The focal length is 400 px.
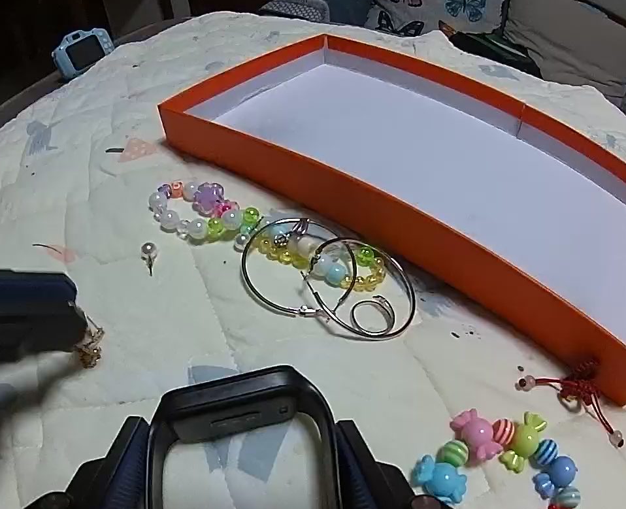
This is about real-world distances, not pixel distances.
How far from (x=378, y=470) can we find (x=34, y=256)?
19.9cm

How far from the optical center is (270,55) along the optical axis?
0.291 m

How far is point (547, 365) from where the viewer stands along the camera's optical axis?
14.8 cm

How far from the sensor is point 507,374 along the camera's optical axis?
0.144m

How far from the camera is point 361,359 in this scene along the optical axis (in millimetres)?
147

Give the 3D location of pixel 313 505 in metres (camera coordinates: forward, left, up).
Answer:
(0.107, -0.003, -0.076)

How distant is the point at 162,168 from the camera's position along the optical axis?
9.00 inches

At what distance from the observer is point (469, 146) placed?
0.259 metres

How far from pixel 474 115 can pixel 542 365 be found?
8.47 inches

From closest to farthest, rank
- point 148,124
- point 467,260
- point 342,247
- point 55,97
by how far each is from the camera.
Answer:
point 467,260 → point 342,247 → point 148,124 → point 55,97

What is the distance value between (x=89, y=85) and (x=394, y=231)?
0.366 metres

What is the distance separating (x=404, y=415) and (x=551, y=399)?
0.067 metres

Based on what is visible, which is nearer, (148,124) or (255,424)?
(255,424)

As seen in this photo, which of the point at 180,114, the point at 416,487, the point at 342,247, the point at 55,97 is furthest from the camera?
the point at 55,97

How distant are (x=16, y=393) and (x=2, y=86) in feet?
13.263

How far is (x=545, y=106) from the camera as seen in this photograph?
338 millimetres

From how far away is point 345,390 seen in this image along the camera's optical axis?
13.7 cm

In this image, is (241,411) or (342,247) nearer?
(241,411)

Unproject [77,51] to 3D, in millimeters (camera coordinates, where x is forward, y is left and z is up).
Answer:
(408, 283, 279)

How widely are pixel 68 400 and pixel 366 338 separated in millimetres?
120

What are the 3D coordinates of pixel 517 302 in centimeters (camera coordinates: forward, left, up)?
(15.2, -8.6, -1.6)

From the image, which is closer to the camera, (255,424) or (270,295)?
(255,424)

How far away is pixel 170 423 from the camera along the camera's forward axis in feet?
0.355
